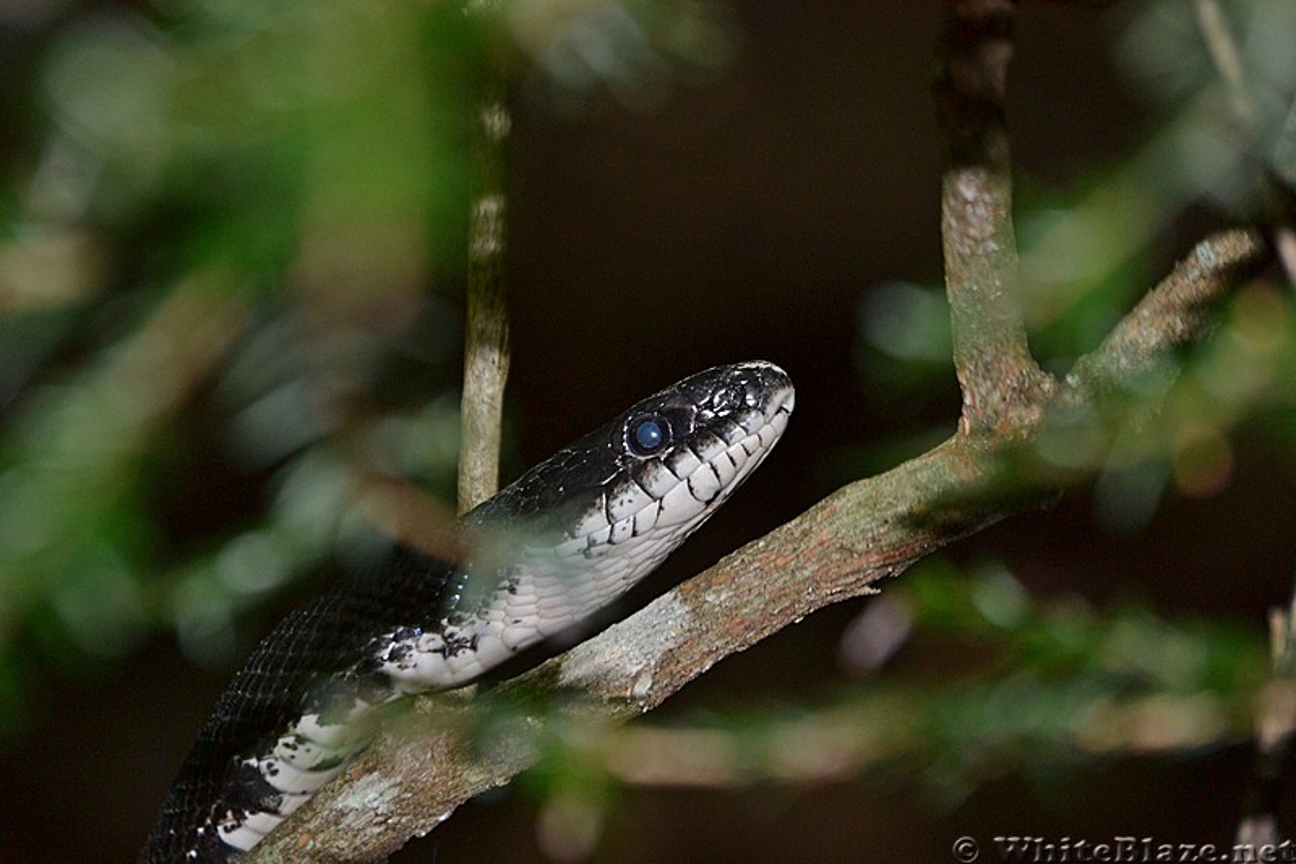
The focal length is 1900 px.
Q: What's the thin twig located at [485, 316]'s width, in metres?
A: 0.005m
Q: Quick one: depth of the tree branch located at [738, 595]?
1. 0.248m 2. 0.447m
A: 1.
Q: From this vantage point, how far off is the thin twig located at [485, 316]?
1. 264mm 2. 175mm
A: 1.
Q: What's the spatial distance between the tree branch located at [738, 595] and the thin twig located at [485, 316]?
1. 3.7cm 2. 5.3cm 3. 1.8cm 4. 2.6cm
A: 2.
